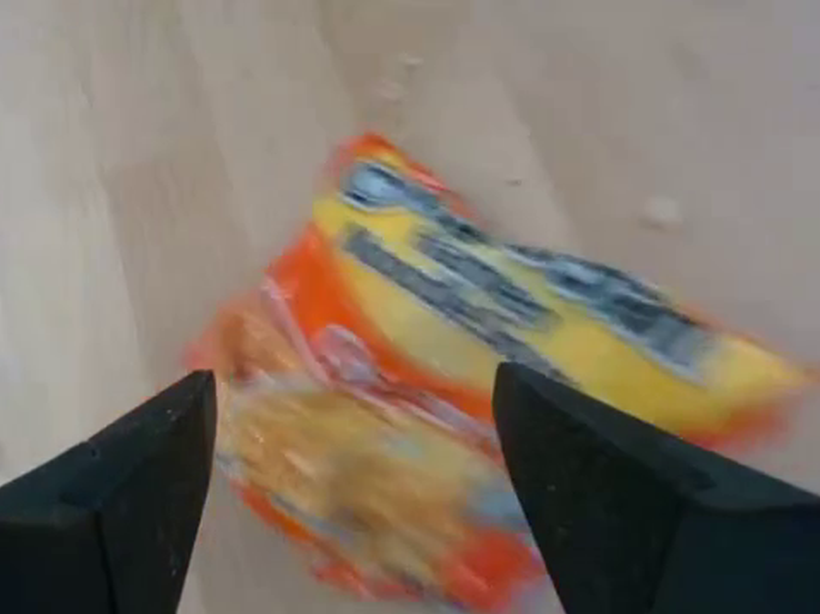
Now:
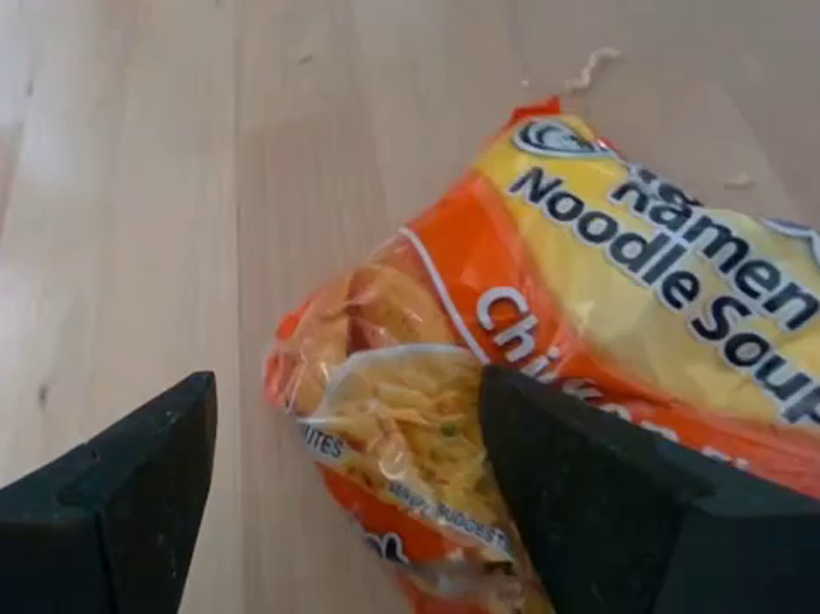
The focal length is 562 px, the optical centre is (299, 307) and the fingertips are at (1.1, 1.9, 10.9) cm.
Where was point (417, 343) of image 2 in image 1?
[288, 381]
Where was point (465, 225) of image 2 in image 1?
[308, 275]
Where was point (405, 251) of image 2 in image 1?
[266, 301]
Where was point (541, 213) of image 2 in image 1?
[361, 265]
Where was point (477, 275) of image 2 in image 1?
[323, 321]
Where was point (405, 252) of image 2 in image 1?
[266, 303]
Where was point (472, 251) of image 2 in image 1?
[316, 298]
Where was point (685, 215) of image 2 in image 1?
[459, 256]
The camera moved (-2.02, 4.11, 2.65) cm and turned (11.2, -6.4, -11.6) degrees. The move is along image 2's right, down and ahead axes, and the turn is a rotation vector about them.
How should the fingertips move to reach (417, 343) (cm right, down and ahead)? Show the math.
In image 1: (288, 381)
Lens distortion: small
Without the rotation = (288, 381) rotated by (-11.2, 6.4, 11.6) degrees = (325, 499)
Disparity in y = 499 - 343 = 156 px
Pixels from centre = 499 - 307 = 192 px
Depth = (focal length * move down - pixels from centre * move ahead) / disparity = (562 * 4.11 - 192 * 2.65) / 156 = (2309.82 - 508.8) / 156 = 1801.02 / 156 = 11.5 cm
Right of the camera = (x - centre x) * depth / focal length = (417 - 299) * 11.5 / 562 = 2.4 cm
Down from the camera = (y - centre y) * depth / focal length = (343 - 307) * 11.5 / 562 = 0.7 cm
Offset = (right, down, depth) - fingertips = (2.4, 0.7, 11.5) - (1.1, 1.9, 10.9) = (1.3, -1.2, 0.6) cm
Between the fingers? maybe
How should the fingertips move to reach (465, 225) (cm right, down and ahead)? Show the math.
In image 1: (308, 275)
Lens distortion: small
Without the rotation = (308, 275) rotated by (-11.2, 6.4, 11.6) degrees = (366, 394)
Disparity in y = 394 - 225 = 169 px
Pixels from centre = 394 - 307 = 87 px
Depth = (focal length * move down - pixels from centre * move ahead) / disparity = (562 * 4.11 - 87 * 2.65) / 169 = (2309.82 - 230.55) / 169 = 2079.27 / 169 = 12.3 cm
Right of the camera = (x - centre x) * depth / focal length = (465 - 299) * 12.3 / 562 = 3.6 cm
Down from the camera = (y - centre y) * depth / focal length = (225 - 307) * 12.3 / 562 = -1.8 cm
Offset = (right, down, depth) - fingertips = (3.6, -1.8, 12.3) - (1.1, 1.9, 10.9) = (2.5, -3.7, 1.4) cm
Between the fingers? no
